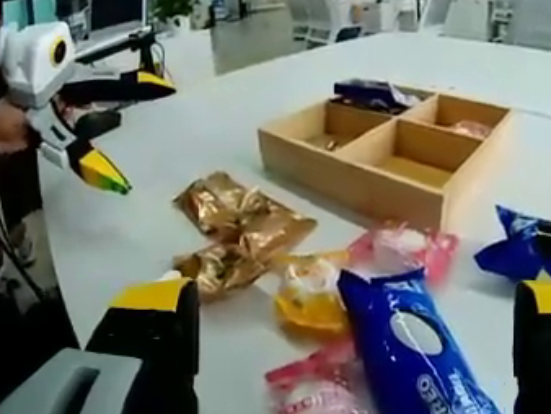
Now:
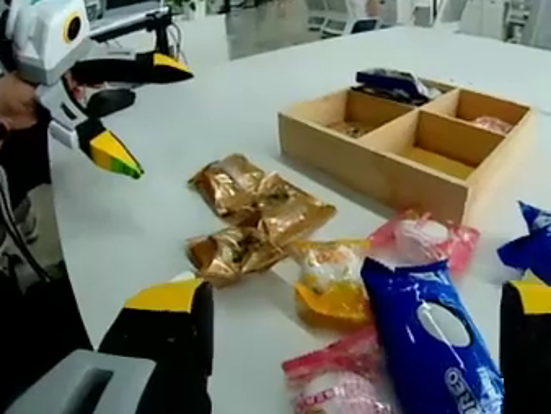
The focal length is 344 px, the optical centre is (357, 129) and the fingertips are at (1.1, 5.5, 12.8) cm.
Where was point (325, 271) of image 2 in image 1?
[304, 284]
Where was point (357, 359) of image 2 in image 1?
[335, 368]
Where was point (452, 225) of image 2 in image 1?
[429, 233]
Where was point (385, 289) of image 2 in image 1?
[362, 299]
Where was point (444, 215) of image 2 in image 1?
[421, 224]
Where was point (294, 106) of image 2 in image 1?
[273, 121]
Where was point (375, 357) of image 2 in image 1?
[353, 366]
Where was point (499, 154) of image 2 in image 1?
[477, 158]
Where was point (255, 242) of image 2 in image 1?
[237, 258]
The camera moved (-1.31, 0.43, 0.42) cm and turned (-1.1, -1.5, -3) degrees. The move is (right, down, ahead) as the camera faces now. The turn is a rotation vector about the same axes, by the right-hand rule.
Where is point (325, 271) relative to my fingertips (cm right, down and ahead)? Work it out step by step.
In image 1: (304, 284)
Lens distortion: too large to triangulate
Estimated depth ≈ 18.7 cm
Right of the camera ≈ -1.9 cm
Down from the camera ≈ 8.2 cm
Offset = (right, down, depth) − fingertips = (-1.9, 8.2, 18.7) − (1.1, 5.5, 12.8) = (-3.0, 2.7, 5.9) cm
If I closed now, would that point be between the fingertips? no
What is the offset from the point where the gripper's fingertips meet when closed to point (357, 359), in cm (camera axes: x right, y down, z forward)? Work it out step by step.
In image 1: (335, 368)
Lens distortion: too large to triangulate
Estimated depth ≈ 13.4 cm
Right of the camera ≈ 0.0 cm
Down from the camera ≈ 10.7 cm
Offset = (right, down, depth) − fingertips = (0.0, 10.7, 13.4) − (1.1, 5.5, 12.8) = (-1.1, 5.2, 0.6) cm
If I closed now, would that point be between the fingertips? no
